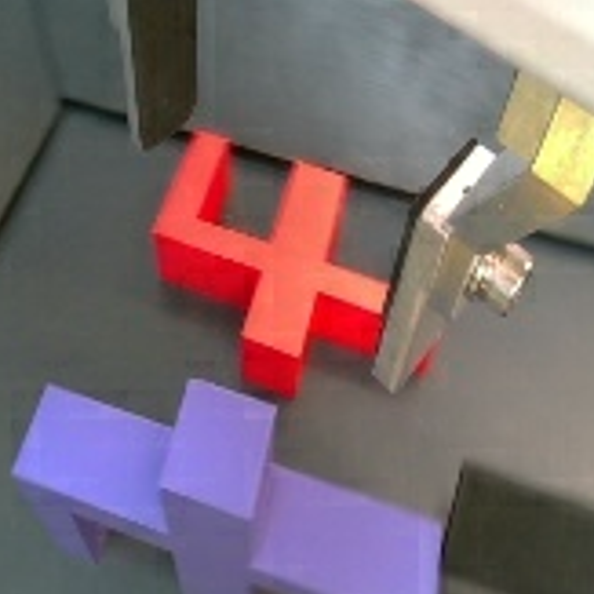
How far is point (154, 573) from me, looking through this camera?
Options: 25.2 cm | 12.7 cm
25.2 cm
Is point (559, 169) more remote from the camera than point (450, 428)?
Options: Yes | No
No
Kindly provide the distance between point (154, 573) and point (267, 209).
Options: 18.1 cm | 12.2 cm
18.1 cm
